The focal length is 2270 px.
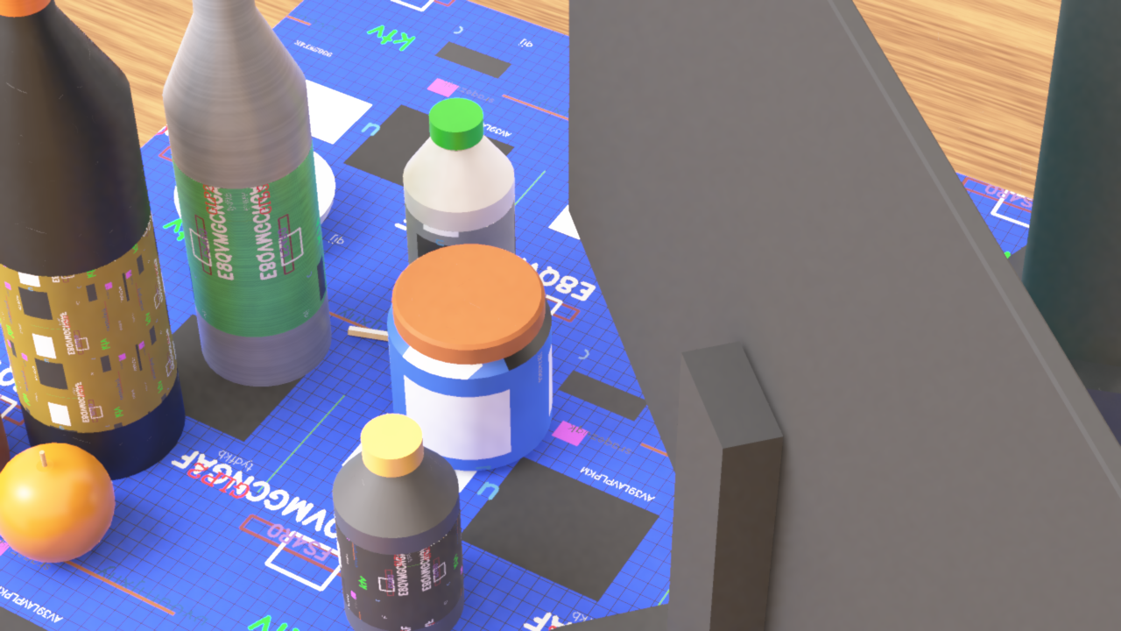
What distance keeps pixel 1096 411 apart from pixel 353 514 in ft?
1.832

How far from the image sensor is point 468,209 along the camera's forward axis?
1259 mm

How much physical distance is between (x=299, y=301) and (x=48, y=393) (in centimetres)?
14.9

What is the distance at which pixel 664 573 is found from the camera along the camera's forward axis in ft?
3.949

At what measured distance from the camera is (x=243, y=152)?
1182mm

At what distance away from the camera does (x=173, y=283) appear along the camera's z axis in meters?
1.364

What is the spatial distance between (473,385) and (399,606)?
12.9 cm

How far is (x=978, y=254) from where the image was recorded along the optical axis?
2.169 feet

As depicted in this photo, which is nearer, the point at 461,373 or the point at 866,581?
the point at 866,581

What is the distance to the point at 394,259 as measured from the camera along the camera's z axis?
1379 millimetres

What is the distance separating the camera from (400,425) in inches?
43.57

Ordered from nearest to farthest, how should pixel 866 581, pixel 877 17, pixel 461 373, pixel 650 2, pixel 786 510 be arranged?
pixel 866 581 < pixel 786 510 < pixel 650 2 < pixel 461 373 < pixel 877 17

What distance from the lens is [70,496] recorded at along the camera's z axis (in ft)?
3.851

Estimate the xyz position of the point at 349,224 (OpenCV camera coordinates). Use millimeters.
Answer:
(-130, -56, 1402)

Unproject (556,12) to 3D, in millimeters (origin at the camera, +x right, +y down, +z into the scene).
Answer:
(-5, -393, 2947)

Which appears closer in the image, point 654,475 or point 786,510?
point 786,510

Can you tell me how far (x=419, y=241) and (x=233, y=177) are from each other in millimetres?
135

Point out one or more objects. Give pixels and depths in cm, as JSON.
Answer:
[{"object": "jar", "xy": [472, 354], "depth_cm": 119.0}]
